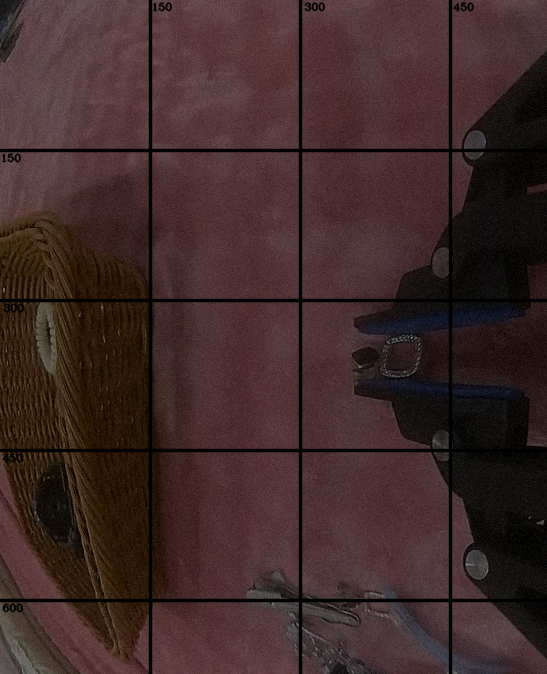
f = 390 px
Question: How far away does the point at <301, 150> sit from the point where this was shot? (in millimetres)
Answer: Roughly 129 millimeters.

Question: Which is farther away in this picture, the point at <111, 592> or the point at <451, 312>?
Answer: The point at <111, 592>.

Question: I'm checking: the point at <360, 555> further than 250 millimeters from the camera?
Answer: No.

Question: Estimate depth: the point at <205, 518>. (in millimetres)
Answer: Roughly 186 millimeters.

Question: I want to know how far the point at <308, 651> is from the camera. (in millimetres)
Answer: Roughly 153 millimeters.

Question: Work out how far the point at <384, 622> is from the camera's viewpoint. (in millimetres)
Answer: Roughly 126 millimeters.

